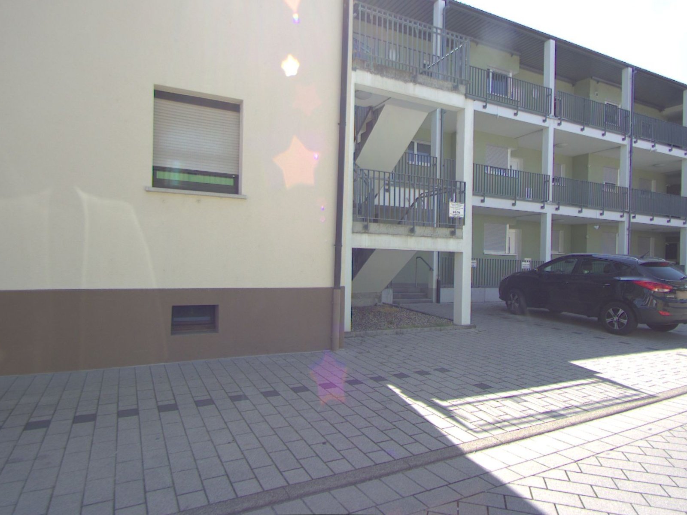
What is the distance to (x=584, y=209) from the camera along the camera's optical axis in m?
16.9

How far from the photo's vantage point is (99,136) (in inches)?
204

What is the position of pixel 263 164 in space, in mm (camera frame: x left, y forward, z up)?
(1190, 6223, 1317)

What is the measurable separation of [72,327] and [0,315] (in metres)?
0.74

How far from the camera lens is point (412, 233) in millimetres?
8591

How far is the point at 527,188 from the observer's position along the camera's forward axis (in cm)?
1875

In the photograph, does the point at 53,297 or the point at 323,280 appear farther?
the point at 323,280

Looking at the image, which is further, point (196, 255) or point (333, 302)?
point (333, 302)

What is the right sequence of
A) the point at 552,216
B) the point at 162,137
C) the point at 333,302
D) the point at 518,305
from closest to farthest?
the point at 162,137 → the point at 333,302 → the point at 518,305 → the point at 552,216

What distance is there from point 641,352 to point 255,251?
20.9 ft

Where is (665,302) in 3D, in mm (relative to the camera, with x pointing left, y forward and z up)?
(-6596, 8882, -889)

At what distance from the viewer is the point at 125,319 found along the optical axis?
5.37 meters

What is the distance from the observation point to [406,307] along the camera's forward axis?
1075 centimetres

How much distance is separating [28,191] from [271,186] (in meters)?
3.00

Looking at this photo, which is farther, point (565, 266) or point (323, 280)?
point (565, 266)

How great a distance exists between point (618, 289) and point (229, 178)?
8189mm

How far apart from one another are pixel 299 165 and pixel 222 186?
1200 millimetres

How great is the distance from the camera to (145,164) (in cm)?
546

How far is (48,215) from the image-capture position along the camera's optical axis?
4.98 m

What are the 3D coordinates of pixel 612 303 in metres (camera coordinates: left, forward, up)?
(-5.79, 9.29, -0.96)

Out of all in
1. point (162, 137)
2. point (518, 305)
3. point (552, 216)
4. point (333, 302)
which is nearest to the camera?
point (162, 137)

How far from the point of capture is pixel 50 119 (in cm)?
499

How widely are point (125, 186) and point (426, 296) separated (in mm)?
9771
